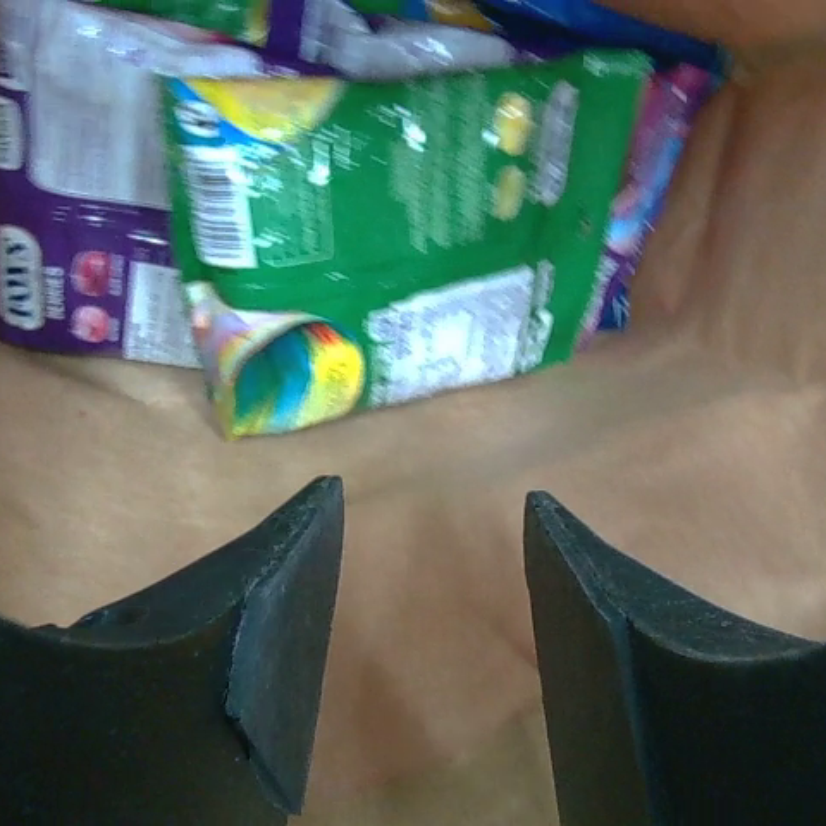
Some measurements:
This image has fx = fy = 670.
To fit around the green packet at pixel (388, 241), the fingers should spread 12.2 centimetres.
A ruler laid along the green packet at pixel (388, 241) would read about 17.2 centimetres.
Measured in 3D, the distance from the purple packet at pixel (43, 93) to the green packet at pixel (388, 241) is 12.3 centimetres.
